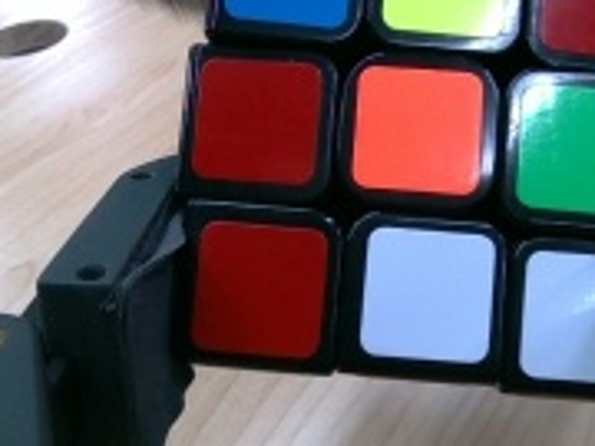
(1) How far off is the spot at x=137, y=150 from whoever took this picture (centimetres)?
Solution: around 32.0 cm
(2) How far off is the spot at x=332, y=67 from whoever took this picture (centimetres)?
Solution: around 8.6 cm
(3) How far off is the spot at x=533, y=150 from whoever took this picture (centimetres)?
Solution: around 8.4 cm
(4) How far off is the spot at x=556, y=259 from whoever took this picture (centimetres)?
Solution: around 8.3 cm
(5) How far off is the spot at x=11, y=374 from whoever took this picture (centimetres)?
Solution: around 6.8 cm
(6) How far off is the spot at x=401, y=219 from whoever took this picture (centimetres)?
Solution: around 8.4 cm
